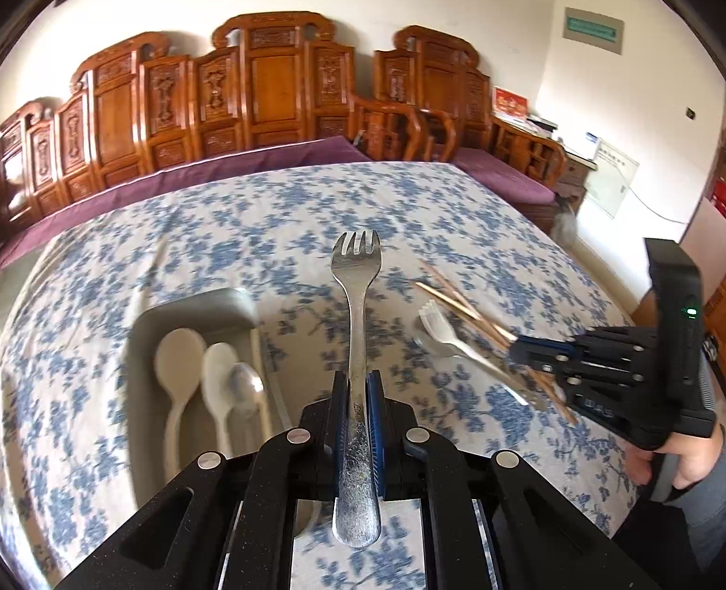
excess range of the surface at (254,296) relative to the surface at (241,305) (inches): 2.5
depth reading for the surface at (154,474) (inches): 5.5
estimated depth of the surface at (229,235) (inches): 15.3
lens-to-surface at (381,65) distance (inches): 40.4
farthest of the surface at (281,462) and the surface at (467,238): surface at (467,238)
